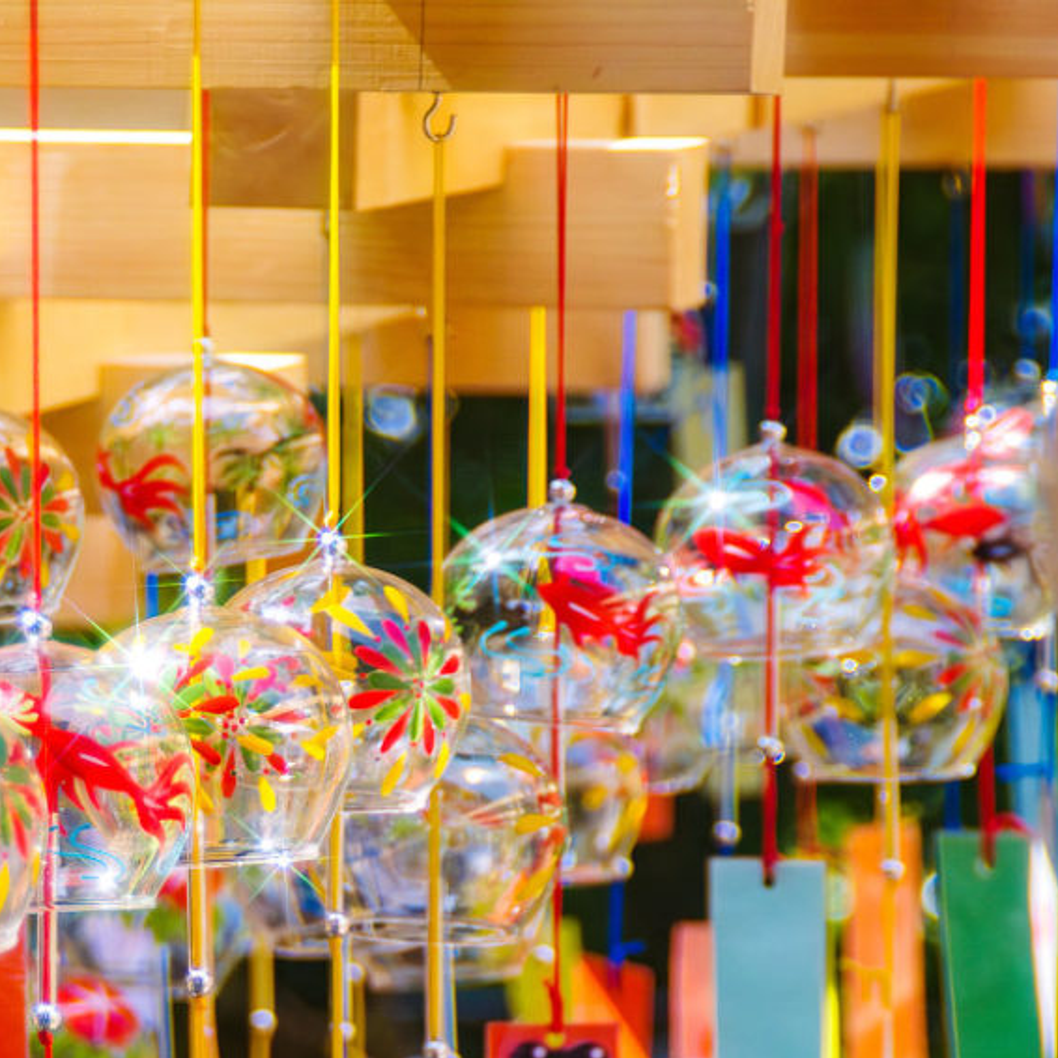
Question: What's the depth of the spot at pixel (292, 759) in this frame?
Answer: 125.0 cm

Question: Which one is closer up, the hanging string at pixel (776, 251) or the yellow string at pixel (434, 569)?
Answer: the yellow string

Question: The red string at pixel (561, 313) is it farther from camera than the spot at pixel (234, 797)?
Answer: yes

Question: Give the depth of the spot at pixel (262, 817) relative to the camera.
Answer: 126.3 cm

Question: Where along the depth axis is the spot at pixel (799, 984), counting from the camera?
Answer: 142.4 cm

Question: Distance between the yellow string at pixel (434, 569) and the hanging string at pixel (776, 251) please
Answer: 39.5 cm

